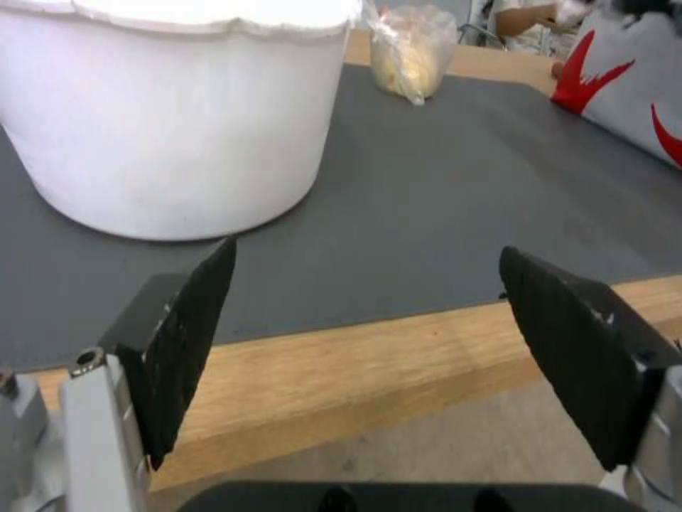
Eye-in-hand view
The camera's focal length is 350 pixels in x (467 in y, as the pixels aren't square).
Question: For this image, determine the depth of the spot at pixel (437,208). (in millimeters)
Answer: 267 mm

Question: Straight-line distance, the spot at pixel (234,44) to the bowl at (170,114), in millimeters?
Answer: 37 mm

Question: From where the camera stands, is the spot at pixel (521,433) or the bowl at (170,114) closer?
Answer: the bowl at (170,114)

